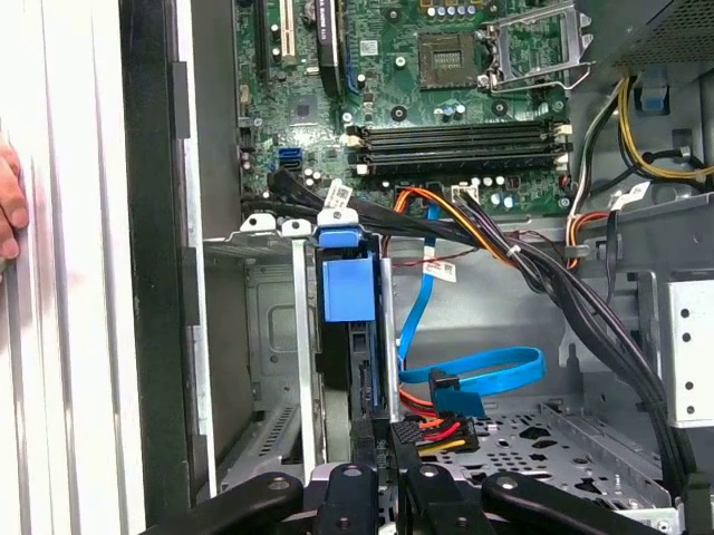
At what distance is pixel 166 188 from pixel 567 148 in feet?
0.873

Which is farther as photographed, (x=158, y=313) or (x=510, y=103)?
(x=510, y=103)

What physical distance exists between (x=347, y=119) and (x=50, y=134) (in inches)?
9.52

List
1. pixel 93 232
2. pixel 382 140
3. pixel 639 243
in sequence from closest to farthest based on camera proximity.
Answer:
1. pixel 639 243
2. pixel 382 140
3. pixel 93 232

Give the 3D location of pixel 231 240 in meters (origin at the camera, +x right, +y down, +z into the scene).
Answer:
(-0.054, -0.014, 0.197)

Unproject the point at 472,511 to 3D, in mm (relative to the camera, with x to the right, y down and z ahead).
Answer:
(25, 50, 91)

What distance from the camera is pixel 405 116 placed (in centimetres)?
33.0

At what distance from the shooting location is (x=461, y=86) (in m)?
0.328

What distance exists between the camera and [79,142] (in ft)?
1.161

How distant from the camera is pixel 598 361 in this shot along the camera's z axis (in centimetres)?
28.4

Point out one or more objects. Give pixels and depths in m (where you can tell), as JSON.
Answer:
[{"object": "disk", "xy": [340, 284], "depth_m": 0.189}, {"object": "blue data cable", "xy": [498, 381]}]

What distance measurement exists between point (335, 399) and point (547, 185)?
23.7 cm

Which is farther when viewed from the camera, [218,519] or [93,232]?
[93,232]

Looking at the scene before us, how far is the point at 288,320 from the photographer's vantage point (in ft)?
1.124

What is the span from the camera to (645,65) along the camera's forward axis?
0.298 meters

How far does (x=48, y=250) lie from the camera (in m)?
0.353

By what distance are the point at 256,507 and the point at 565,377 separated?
0.309 meters

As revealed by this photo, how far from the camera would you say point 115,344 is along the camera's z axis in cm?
35.2
